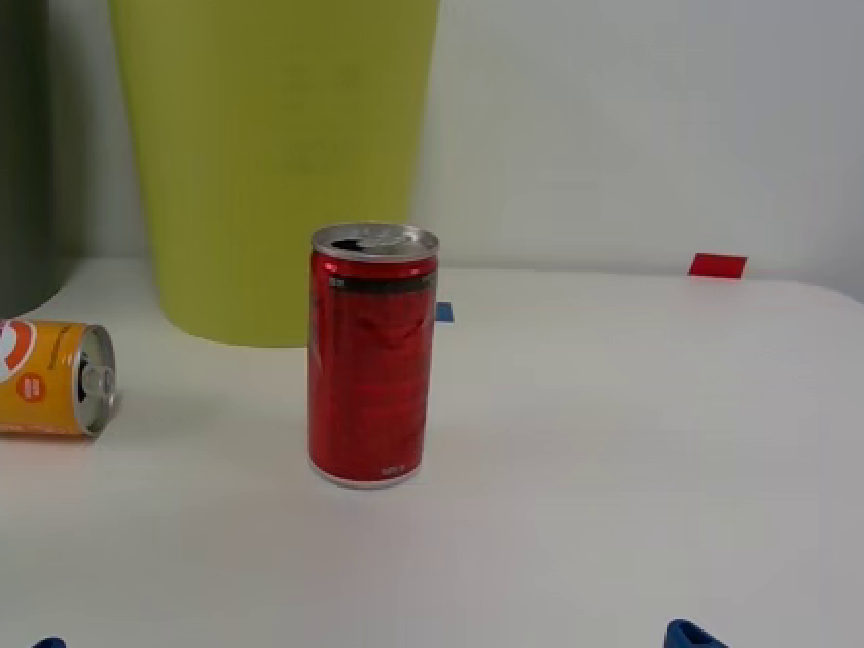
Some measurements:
Query: If a lidar swept both from the same distance, which of the red can located at (371,309) or the light green bin located at (258,81) would it hit with fewer beams?
a: the light green bin b: the red can
Result: b: the red can
Query: Would a computed width ratio of the red can located at (371,309) over the light green bin located at (258,81) above one be a mistake?
a: no b: yes
Result: b: yes
Query: When adding a border on one side to centre the light green bin located at (258,81), which side gets the border, left or right?
a: right b: left
Result: b: left
